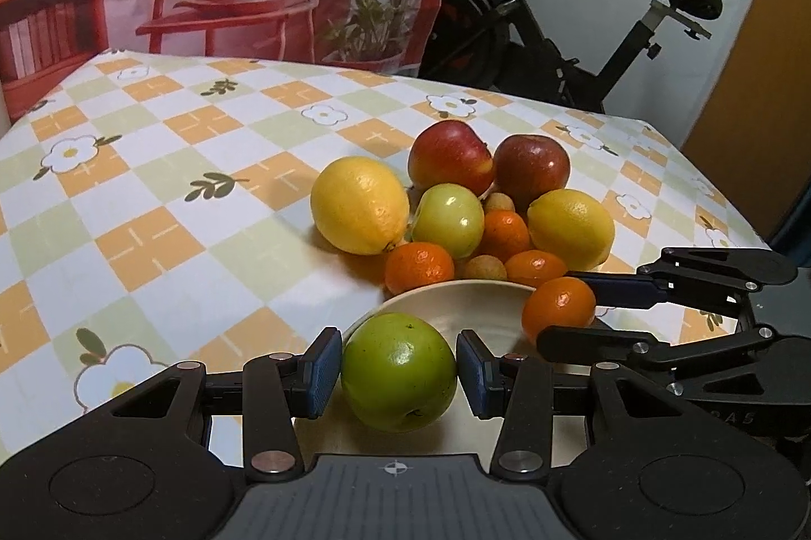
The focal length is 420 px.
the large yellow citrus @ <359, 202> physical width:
0.055 metres.
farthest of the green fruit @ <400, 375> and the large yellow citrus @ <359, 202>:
The large yellow citrus.
